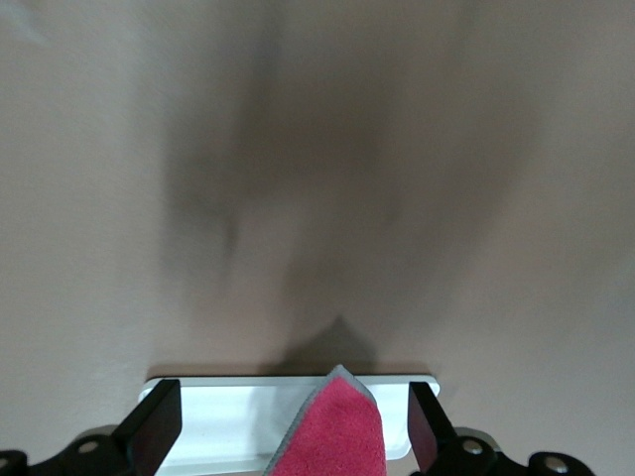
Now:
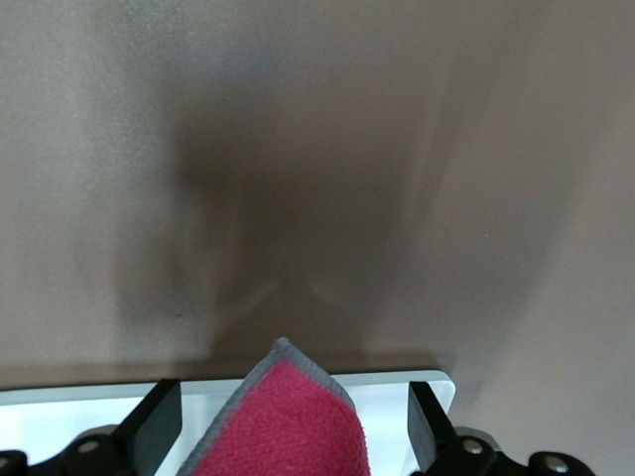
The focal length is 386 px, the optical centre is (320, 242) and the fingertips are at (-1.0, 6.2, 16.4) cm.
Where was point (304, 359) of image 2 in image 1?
[351, 379]
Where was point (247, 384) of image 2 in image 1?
[312, 398]
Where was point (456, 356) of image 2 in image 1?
[442, 364]
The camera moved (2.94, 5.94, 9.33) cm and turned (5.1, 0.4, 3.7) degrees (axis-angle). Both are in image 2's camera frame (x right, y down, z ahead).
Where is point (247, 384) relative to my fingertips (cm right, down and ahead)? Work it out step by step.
In image 1: (312, 398)
Lens distortion: small
With the camera's turn undone = (312, 398) rotated by (-5.1, -0.4, -3.7) degrees = (321, 440)
Shift in x = 321 − 247 = 74 px
Pixels from centre = 321 − 320 = 1 px
Depth = (focal length × move right − pixels from centre × move ahead) / shift = (386 × 2.94 − 1 × 9.33) / 74 = (1134.84 − 9.33) / 74 = 1125.51 / 74 = 15.2 cm
Right of the camera = (x − centre x) × depth / focal length = (247 − 320) × 15.2 / 386 = -2.9 cm
Down from the camera = (y − centre y) × depth / focal length = (384 − 242) × 15.2 / 386 = 5.6 cm
Offset = (right, down, depth) − fingertips = (-2.9, 5.6, 15.2) − (-1.0, 6.2, 16.4) = (-1.9, -0.6, -1.2) cm
If I closed now, would that point be between the fingertips? yes
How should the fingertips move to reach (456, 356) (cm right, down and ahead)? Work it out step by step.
In image 1: (442, 364)
Lens distortion: small
With the camera's turn undone = (442, 364) rotated by (-5.1, -0.4, -3.7) degrees = (452, 394)
Shift in y = 394 − 356 = 38 px
Pixels from centre = 394 − 242 = 152 px
Depth = (focal length × move down − pixels from centre × move ahead) / shift = (386 × 5.94 − 152 × 9.33) / 38 = (2292.84 − 1418.16) / 38 = 874.68 / 38 = 23.0 cm
Right of the camera = (x − centre x) × depth / focal length = (456 − 320) × 23.0 / 386 = 8.1 cm
Down from the camera = (y − centre y) × depth / focal length = (356 − 242) × 23.0 / 386 = 6.8 cm
Offset = (right, down, depth) − fingertips = (8.1, 6.8, 23.0) − (-1.0, 6.2, 16.4) = (9.1, 0.6, 6.6) cm
If I closed now, would that point be between the fingertips? no
